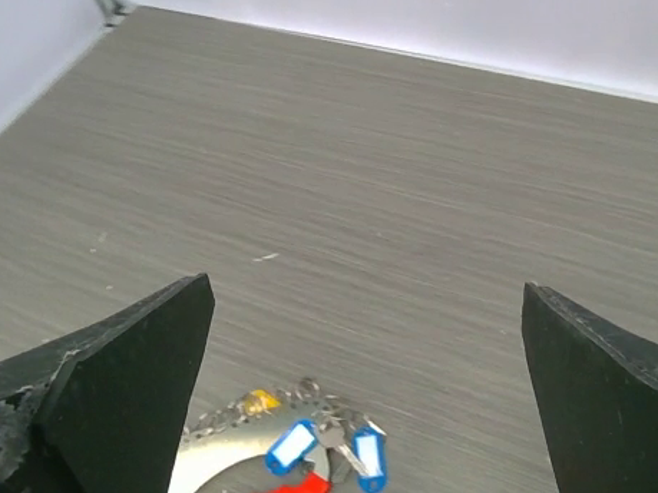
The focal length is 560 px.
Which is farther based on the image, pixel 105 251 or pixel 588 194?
pixel 105 251

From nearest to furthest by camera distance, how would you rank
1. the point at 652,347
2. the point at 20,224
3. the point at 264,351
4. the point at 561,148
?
the point at 652,347 → the point at 264,351 → the point at 561,148 → the point at 20,224

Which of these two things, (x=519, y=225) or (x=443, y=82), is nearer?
(x=519, y=225)

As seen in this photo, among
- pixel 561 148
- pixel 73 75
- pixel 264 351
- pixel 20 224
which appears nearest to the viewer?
pixel 264 351

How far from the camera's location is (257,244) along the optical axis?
569 mm

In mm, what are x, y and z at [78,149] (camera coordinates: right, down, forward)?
(-302, -117, 696)

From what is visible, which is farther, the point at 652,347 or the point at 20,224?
the point at 20,224

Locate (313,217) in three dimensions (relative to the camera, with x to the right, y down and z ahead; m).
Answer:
(-0.015, -0.030, 0.575)

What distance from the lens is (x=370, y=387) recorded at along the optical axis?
467 mm

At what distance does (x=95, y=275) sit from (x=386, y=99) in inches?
14.56

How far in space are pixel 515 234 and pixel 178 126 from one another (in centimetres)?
41.7

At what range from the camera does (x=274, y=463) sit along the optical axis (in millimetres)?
442

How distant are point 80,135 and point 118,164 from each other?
83 mm

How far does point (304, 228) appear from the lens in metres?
0.570

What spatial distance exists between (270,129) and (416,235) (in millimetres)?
231

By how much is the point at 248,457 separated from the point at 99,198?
350 mm

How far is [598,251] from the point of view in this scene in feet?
1.629

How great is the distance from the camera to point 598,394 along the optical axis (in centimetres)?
9.8

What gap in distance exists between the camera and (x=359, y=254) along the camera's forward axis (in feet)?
1.773

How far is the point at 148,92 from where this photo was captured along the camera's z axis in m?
0.738

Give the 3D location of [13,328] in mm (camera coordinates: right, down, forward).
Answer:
(-303, 79, 565)

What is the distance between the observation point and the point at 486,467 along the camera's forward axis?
1.365ft

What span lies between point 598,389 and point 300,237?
0.473 metres
